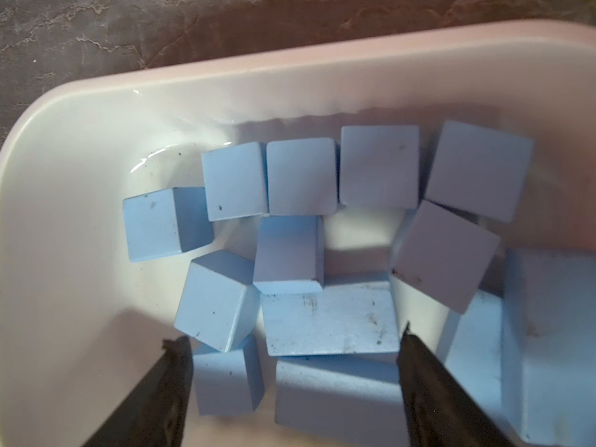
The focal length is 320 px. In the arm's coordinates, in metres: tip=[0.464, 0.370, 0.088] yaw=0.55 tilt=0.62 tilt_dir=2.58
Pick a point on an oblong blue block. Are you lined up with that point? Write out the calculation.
Oblong blue block: pixel (330, 318)
Where the gripper would land if lowered straight down: (327, 307)
Offset right in the image ~ 0.002 m
Offset up in the image ~ -0.005 m
Image right, in the arm's axes = (cos(yaw), sin(yaw)) = (cos(0.55), sin(0.55)) = (0.853, 0.523)
Image up, in the arm's axes = (-sin(yaw), cos(yaw)) = (-0.523, 0.853)
Move = offset right * image right + offset up * image up = 0.002 * (0.853, 0.523) + (-0.005) * (-0.523, 0.853) = (0.004, -0.003) m
New position = tip + move = (0.464, 0.370) + (0.004, -0.003) = (0.468, 0.367) m
Distance to move = sqrt(0.004**2 + (-0.003)**2) = 0.005 m
Lined up (within 0.02 m)? 0.005 < 0.02, so yes
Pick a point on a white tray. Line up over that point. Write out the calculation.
White tray: pixel (286, 69)
Where the gripper would land if lowered straight down: (327, 307)
Offset right in the image ~ -0.003 m
Offset up in the image ~ 0.083 m
Image right, in the arm's axes = (cos(yaw), sin(yaw)) = (cos(0.55), sin(0.55)) = (0.853, 0.523)
Image up, in the arm's axes = (-sin(yaw), cos(yaw)) = (-0.523, 0.853)
Move = offset right * image right + offset up * image up = -0.003 * (0.853, 0.523) + 0.083 * (-0.523, 0.853) = (-0.046, 0.069) m
New position = tip + move = (0.464, 0.370) + (-0.046, 0.069) = (0.418, 0.439) m
Distance to move = sqrt((-0.046)**2 + 0.069**2) = 0.083 m
Lined up before moving (within 0.02 m)? 0.083 >= 0.02, so no
